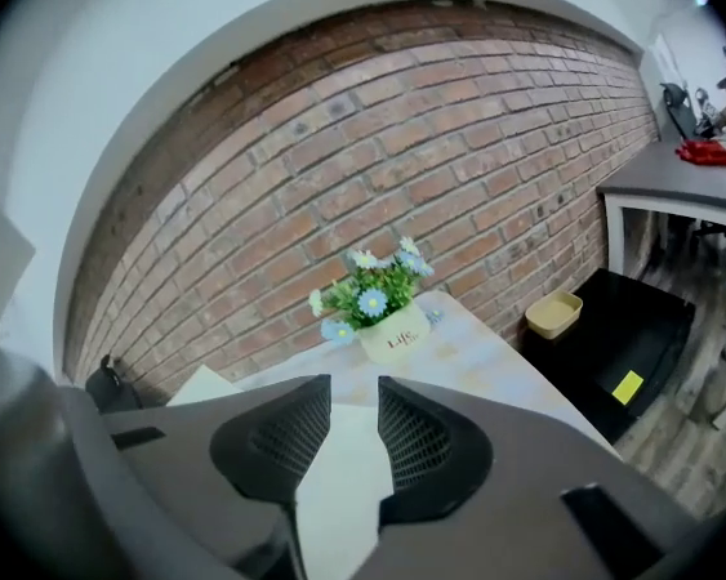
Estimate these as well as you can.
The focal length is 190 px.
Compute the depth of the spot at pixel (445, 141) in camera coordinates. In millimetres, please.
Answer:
Roughly 341 mm
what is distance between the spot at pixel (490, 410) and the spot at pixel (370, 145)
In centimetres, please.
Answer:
Roughly 44.2 cm
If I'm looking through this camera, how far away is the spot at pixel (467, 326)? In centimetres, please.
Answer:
Roughly 30.0 cm
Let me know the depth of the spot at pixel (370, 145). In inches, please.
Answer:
Roughly 13.4 in
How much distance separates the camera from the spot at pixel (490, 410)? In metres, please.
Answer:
Roughly 0.067 m
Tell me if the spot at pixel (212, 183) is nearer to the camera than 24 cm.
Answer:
No
